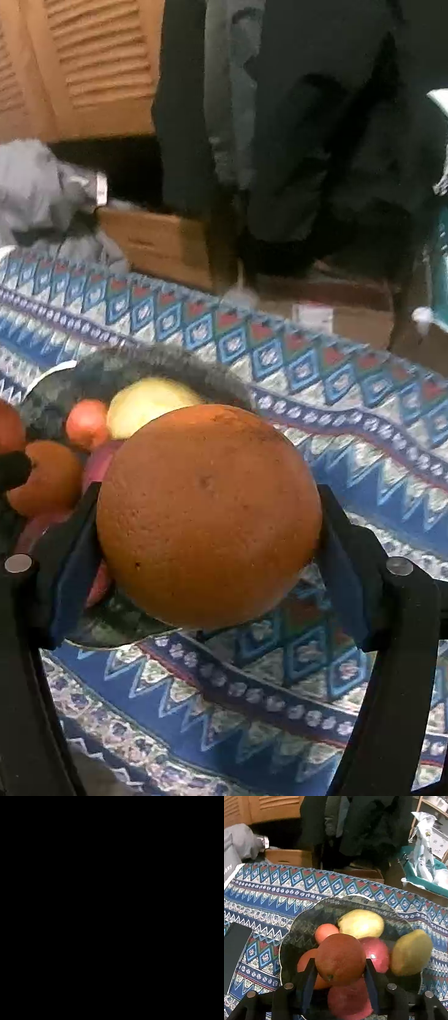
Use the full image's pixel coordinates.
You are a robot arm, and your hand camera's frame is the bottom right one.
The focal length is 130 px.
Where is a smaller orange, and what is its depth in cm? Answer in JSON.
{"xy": [340, 958], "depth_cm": 9.3}
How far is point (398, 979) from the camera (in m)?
0.185
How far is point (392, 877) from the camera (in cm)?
58.0
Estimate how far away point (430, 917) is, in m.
0.292
